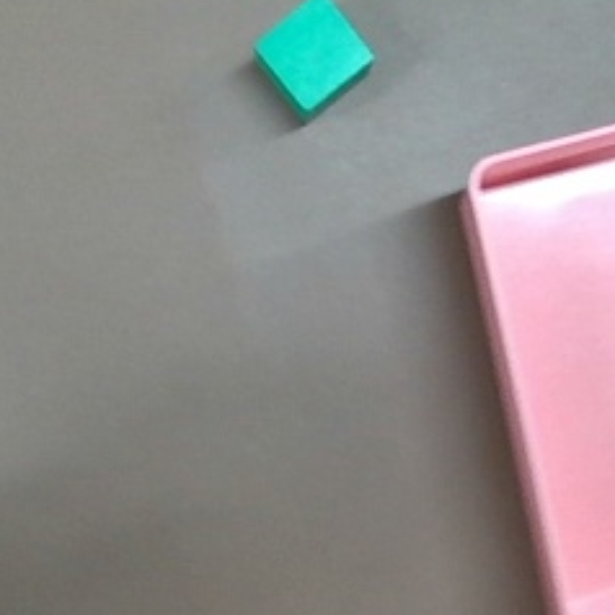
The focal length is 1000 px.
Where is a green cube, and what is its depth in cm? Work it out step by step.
Pixel: (316, 55)
Endpoints: (277, 85), (349, 26)
Span in the image = sqrt((349 - 277)**2 + (85 - 26)**2) = 93 px
Real span ~ 5.0 cm
Distance = focal length * real span / span in the image = 1000 * 5.0 / 93 = 53.8 cm
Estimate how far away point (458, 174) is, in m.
0.608
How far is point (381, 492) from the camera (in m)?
0.642
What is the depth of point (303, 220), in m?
0.618
